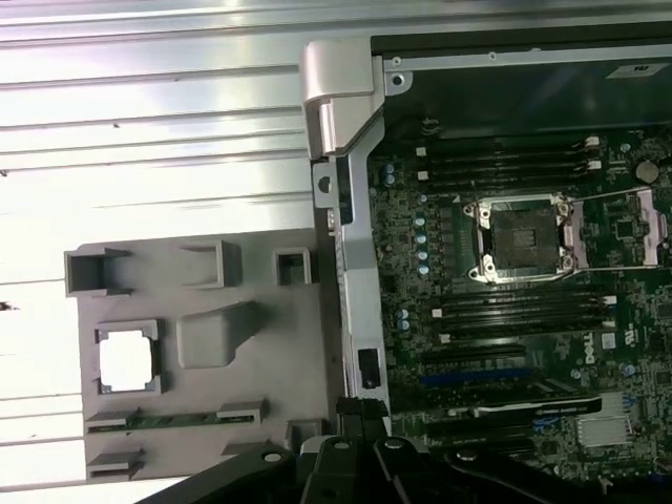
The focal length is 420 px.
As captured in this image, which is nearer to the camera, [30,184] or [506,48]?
[506,48]

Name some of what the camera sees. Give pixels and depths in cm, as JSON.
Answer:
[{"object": "cpu", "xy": [127, 362], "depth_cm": 34.9}, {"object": "green memory stick", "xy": [173, 421], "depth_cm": 35.4}]

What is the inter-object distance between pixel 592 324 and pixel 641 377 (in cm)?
6.7

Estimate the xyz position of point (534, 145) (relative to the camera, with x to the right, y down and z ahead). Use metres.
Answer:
(0.176, -0.099, 0.364)

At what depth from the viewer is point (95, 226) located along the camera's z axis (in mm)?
373

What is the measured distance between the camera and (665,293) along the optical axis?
1.194 ft

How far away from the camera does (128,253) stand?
14.38 inches

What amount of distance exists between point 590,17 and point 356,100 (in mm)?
326

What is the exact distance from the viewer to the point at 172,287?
36.6 cm

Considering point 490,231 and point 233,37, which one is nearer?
point 490,231

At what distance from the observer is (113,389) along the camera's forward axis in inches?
13.76

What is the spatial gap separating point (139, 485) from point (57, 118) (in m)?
0.340

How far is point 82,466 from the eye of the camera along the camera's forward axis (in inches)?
14.40

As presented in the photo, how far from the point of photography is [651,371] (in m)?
0.361

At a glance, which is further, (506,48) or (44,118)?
(44,118)

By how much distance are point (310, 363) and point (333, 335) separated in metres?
0.034

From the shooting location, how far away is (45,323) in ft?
1.211

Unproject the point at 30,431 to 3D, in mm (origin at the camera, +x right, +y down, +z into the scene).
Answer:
(-272, 155, 366)
